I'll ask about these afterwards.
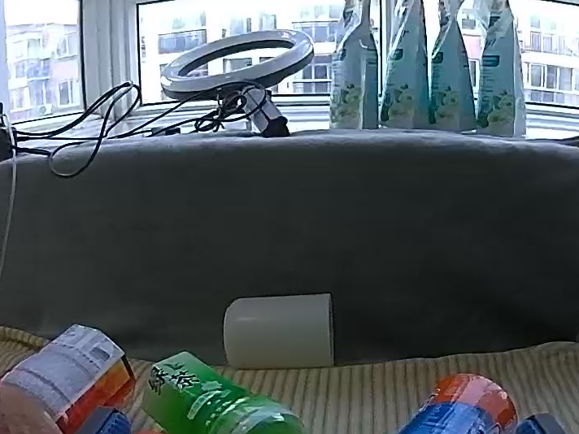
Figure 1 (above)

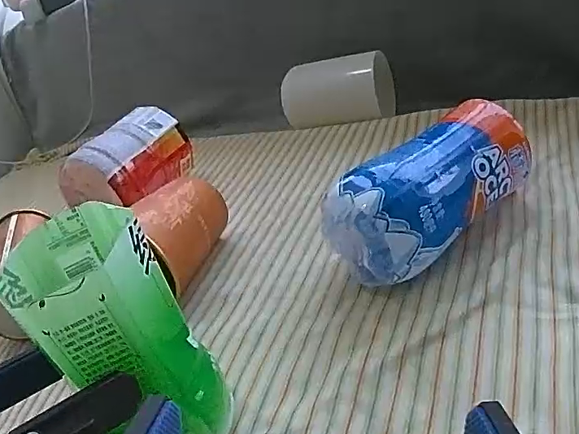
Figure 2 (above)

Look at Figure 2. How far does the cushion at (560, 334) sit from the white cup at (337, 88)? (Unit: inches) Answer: about 12.1 inches
